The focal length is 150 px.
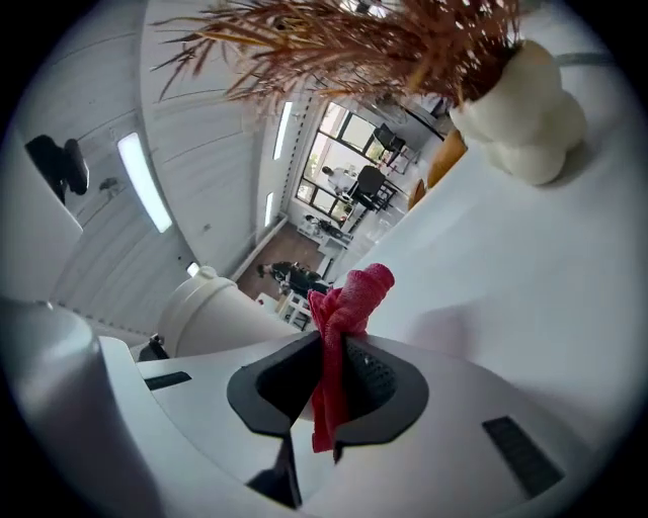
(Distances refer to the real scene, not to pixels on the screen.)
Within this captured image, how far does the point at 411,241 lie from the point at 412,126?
3.89 meters

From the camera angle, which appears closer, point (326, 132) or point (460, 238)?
point (460, 238)

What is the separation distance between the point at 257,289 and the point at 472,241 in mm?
5016

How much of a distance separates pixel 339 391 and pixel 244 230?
4.74 m

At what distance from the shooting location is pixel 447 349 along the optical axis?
8.8cm

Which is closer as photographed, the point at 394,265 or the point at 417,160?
the point at 394,265

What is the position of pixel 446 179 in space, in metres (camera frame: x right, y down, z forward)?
(0.176, -0.122, 0.188)

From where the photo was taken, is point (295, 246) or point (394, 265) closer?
point (394, 265)

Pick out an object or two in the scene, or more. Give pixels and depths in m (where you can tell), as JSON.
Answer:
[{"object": "red cloth", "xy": [338, 334], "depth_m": 0.094}, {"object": "white vase", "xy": [521, 110]}, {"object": "cup", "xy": [218, 310]}]

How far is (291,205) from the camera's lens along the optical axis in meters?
5.05

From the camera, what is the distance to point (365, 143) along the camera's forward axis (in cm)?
355.7

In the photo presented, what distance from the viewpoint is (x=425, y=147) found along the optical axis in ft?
7.73

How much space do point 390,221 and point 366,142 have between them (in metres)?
2.71

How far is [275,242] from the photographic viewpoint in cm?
526.4

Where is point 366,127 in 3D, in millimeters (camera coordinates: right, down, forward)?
(895, -3422, 3225)

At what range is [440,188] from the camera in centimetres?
19.2

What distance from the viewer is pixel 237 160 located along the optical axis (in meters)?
2.27

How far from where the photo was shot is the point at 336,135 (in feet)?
11.80
